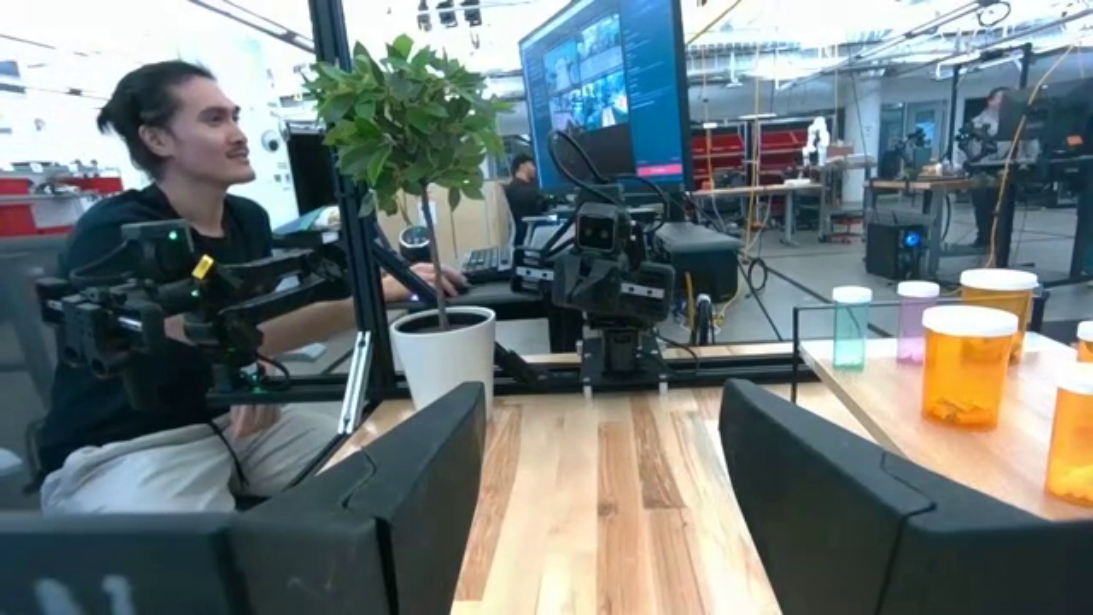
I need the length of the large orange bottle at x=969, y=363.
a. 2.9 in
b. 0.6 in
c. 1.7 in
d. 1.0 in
a.
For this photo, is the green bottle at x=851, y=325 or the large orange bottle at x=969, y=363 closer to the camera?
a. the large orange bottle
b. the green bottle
a.
